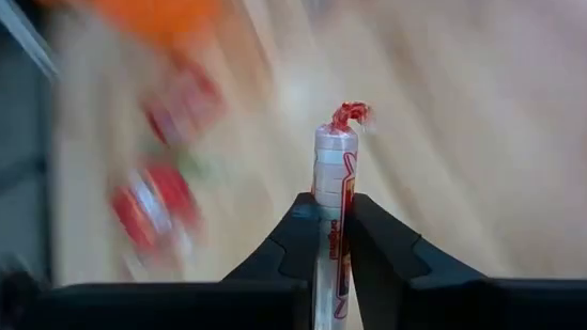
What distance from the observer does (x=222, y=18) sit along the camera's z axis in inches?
15.20

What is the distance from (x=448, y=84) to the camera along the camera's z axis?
0.261m

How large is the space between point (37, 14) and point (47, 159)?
0.243 metres

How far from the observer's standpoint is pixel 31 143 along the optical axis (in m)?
0.441

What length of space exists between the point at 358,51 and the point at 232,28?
5.94 inches

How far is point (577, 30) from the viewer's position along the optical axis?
237 millimetres

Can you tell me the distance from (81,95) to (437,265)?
18.97 inches

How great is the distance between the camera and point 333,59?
310 millimetres

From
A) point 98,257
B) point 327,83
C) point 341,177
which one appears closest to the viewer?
point 341,177

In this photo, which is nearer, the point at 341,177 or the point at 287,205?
the point at 341,177

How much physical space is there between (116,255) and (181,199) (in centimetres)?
8.2

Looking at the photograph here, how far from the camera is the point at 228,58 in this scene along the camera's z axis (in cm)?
36.1

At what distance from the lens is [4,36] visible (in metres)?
0.545

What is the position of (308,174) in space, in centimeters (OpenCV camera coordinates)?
(1.2, 0.8, 28.1)

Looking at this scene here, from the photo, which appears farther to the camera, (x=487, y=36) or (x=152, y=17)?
(x=152, y=17)

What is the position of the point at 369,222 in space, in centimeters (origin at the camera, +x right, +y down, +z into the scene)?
(1.8, 1.4, 8.4)

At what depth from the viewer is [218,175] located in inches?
12.40

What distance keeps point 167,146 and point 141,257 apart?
107 mm

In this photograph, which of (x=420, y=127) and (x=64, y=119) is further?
(x=64, y=119)

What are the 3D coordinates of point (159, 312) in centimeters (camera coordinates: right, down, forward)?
(-1.3, 1.4, 3.5)

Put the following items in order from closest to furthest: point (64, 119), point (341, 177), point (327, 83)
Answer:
point (341, 177) < point (327, 83) < point (64, 119)

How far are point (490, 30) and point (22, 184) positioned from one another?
511 millimetres

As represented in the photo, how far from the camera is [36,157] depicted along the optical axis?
426 mm
